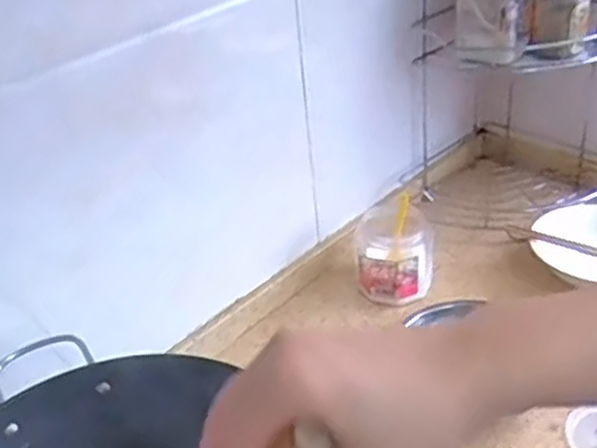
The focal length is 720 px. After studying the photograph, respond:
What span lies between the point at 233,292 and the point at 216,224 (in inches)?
4.16

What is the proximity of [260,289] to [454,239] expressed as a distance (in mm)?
332

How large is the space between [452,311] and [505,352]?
0.650 m

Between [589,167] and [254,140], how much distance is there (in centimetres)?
60.9

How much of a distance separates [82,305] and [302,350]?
1.920 feet

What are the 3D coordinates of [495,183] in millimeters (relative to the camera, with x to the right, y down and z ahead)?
(344, -71, 1273)

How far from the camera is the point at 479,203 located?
1192 mm

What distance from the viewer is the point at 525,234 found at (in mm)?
1071

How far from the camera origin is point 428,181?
1.263m

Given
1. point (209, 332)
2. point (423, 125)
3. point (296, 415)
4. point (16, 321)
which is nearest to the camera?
point (296, 415)

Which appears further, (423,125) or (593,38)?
(423,125)

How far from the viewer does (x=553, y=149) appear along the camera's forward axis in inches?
50.13

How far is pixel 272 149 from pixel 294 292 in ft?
0.729

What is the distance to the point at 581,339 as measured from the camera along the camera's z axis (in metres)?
0.291

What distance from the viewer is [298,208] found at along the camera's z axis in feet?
3.440

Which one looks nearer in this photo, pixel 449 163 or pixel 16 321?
pixel 16 321

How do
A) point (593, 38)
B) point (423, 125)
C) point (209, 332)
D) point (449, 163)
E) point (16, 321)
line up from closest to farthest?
point (16, 321), point (209, 332), point (593, 38), point (423, 125), point (449, 163)

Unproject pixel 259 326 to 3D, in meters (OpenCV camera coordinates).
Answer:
(-0.054, 0.142, 0.999)

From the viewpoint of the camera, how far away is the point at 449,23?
1060 mm

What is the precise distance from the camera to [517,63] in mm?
1028

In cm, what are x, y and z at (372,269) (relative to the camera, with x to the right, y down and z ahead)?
(10.3, 6.3, 99.6)

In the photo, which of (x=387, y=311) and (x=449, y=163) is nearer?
(x=387, y=311)

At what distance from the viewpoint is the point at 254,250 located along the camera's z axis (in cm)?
102.4
